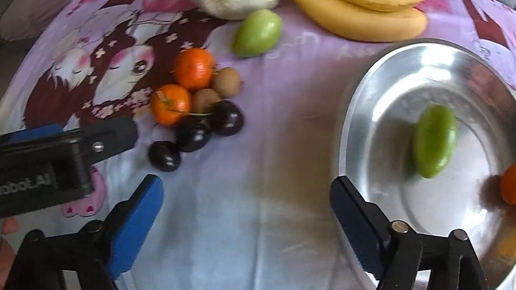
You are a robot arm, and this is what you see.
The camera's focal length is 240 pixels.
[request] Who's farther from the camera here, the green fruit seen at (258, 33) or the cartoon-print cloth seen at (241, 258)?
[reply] the green fruit
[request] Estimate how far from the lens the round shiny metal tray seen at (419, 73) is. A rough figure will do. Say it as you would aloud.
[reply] seventeen centimetres
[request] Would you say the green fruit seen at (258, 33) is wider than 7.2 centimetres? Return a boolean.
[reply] false
